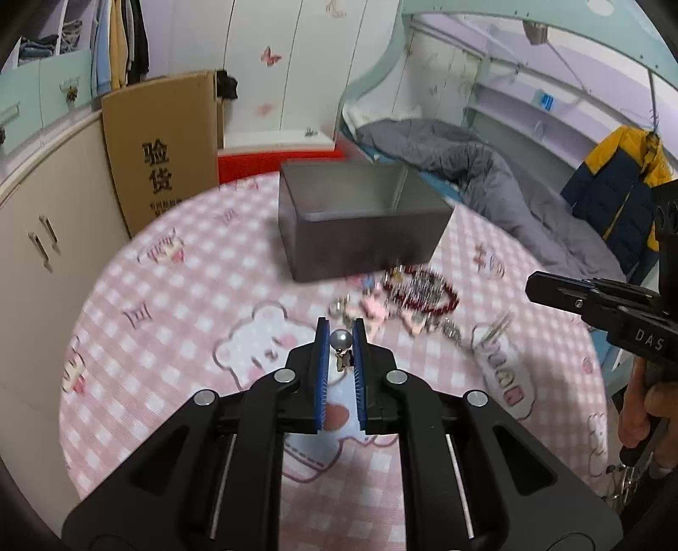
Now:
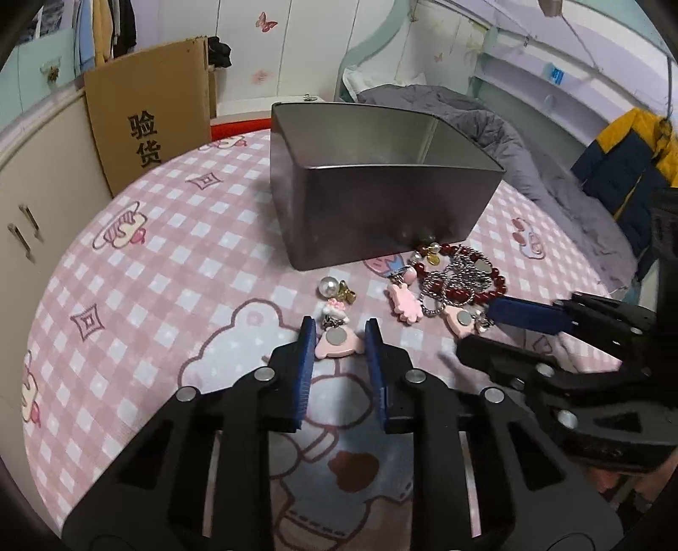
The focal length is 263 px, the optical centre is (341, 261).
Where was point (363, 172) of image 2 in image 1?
[340, 219]
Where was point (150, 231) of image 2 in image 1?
[187, 253]
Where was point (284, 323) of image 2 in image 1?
[288, 318]
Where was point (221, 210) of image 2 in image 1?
[241, 239]
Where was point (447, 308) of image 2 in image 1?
[404, 313]
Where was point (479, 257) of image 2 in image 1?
[435, 277]
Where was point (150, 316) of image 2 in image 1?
[191, 312]
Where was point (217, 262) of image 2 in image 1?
[240, 276]
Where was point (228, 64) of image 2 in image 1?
[234, 96]
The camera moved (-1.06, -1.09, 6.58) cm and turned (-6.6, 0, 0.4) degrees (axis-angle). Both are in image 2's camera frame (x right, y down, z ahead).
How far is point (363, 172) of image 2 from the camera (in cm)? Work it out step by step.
Same point in image 1: (340, 219)
Lens distortion: small
Without the rotation = (340, 219) rotated by (6.6, 0, -0.4) degrees = (340, 187)
Shift in x = 340 - 363 = -23 px
Pixels from centre = 340 - 341 = -1 px
Depth = (focal length * move right - pixels from centre * move ahead) / shift = (263 * (-1.06) - (-1) * 6.58) / (-23) = (-278.78 - (-6.58)) / (-23) = -272.2 / (-23) = 11.8 cm
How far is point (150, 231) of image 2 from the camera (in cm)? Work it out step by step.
Same point in image 1: (187, 253)
Lens distortion: too large to triangulate
Estimated depth ≈ 14.8 cm
